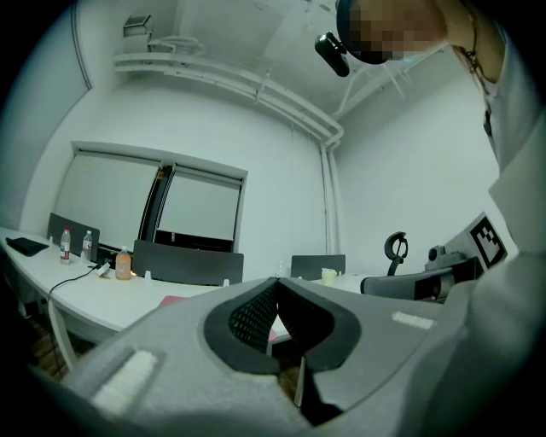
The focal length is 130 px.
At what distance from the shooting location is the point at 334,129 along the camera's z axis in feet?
5.978

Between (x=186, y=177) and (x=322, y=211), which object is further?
(x=322, y=211)

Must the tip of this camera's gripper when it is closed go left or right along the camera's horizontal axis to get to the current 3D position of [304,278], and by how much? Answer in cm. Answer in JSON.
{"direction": "right", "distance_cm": 26.4}

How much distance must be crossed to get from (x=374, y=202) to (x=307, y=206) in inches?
32.90

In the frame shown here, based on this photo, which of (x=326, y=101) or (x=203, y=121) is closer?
(x=203, y=121)

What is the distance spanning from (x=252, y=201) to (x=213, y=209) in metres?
0.376

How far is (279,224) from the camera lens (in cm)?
121.6

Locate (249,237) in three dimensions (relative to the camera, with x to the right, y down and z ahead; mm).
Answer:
(-204, 178, 1039)

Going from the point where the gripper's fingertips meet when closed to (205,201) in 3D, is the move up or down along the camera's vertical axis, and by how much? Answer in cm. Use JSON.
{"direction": "up", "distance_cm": 18.5}

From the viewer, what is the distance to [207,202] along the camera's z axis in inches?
43.65

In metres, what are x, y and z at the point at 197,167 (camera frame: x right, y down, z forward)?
(-0.729, -0.460, 1.078)

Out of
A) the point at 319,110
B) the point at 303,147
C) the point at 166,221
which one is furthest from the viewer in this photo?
the point at 303,147

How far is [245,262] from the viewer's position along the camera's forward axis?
97.3cm

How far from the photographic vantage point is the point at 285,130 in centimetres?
159.3

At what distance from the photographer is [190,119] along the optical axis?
3.220 feet

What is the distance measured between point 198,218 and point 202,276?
0.522 m

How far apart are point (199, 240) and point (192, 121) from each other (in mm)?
1169

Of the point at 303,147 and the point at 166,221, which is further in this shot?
the point at 303,147

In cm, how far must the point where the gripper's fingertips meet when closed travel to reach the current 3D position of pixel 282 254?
109.7

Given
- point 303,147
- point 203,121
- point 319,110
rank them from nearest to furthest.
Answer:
point 203,121 → point 319,110 → point 303,147

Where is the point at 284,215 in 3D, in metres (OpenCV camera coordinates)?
(0.100, -0.006, 1.266)

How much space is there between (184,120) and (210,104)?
0.412m

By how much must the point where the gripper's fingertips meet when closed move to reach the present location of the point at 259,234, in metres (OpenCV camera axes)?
(-0.133, 0.103, 0.984)

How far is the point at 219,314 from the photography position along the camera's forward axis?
0.054 metres

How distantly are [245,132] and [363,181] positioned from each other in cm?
157.8

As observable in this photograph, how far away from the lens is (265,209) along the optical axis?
117.6cm

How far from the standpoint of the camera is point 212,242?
107.3 cm
